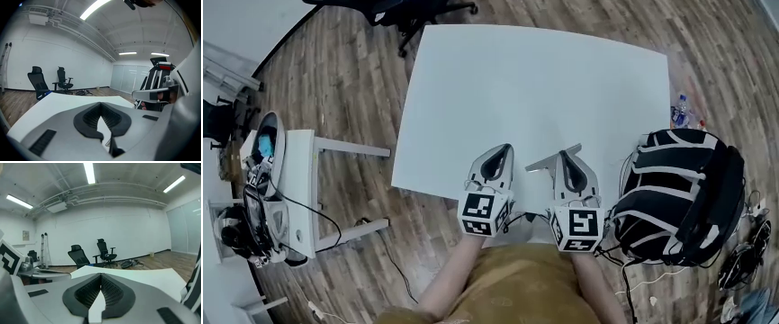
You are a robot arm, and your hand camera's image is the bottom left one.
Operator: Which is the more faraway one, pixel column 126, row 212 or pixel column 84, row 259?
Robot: pixel column 126, row 212
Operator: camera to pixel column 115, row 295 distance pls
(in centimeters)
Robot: around 7 cm
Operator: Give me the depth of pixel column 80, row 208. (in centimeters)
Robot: around 250 cm
